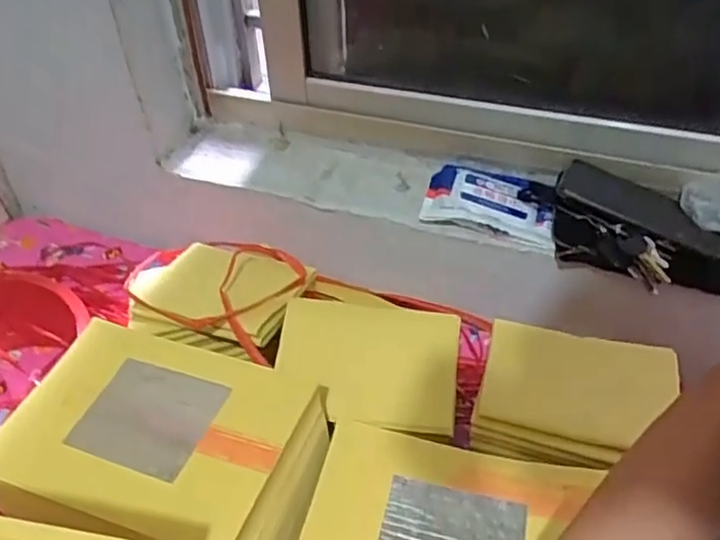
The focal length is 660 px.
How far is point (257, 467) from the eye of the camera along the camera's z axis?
0.48 meters

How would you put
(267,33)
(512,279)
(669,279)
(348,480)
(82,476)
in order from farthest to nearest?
(267,33), (512,279), (669,279), (348,480), (82,476)

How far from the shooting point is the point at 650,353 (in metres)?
0.59

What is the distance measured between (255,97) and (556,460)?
613 millimetres

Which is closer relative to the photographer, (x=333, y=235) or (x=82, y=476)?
(x=82, y=476)

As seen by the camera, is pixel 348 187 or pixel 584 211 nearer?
pixel 584 211

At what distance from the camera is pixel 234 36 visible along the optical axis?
103.6cm

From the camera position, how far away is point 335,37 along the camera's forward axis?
0.99m

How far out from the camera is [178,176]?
875 mm

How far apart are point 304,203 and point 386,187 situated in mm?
104

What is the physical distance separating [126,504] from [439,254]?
1.439ft

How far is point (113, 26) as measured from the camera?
771 millimetres

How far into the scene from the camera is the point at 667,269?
0.66m

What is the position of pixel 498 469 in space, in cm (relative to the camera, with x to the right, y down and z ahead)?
(11.2, 16.3, 54.1)

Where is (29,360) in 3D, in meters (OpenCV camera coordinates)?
(-0.422, 0.116, 0.821)

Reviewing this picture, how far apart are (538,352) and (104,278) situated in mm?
594

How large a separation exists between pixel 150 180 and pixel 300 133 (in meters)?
0.22

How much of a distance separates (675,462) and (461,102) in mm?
504

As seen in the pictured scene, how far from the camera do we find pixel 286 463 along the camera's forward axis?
0.51 metres

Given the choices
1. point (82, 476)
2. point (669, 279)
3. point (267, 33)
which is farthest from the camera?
point (267, 33)

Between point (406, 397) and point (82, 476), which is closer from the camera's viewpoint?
point (82, 476)

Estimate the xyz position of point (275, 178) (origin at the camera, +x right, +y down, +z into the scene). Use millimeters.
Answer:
(-107, -116, 825)

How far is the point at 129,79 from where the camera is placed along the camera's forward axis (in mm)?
814
